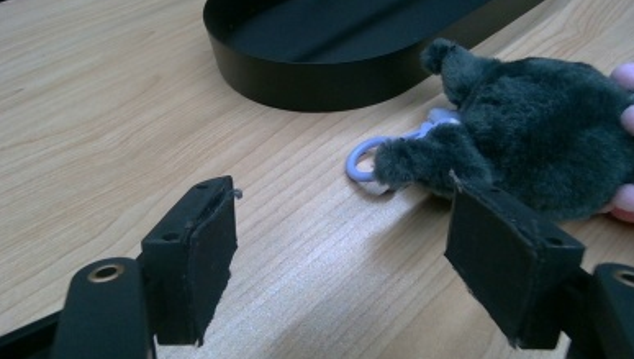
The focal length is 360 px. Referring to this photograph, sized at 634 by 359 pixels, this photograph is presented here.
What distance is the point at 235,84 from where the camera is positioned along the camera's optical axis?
0.21 meters

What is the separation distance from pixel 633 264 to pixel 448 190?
0.08 meters

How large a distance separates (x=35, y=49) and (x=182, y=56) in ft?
0.42

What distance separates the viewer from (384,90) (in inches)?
7.80

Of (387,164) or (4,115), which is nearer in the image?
(387,164)

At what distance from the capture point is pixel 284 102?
0.655 feet

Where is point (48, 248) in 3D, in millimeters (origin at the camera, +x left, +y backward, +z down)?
(120, -154, 31)

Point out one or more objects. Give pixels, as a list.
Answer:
- lilac ring (366, 159)

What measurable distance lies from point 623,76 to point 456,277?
9.6cm

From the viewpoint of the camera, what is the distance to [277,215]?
0.16 m

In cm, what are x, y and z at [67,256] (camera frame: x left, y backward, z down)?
(10.9, -15.2, 3.4)

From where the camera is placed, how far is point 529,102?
0.414ft

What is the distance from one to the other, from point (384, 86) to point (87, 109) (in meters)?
0.18

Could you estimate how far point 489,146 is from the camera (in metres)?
0.13

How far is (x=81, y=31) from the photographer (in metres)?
0.28

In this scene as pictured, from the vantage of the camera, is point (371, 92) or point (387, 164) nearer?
point (387, 164)

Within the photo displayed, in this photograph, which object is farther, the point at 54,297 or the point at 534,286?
the point at 54,297

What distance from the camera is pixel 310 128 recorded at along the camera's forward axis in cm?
19.3
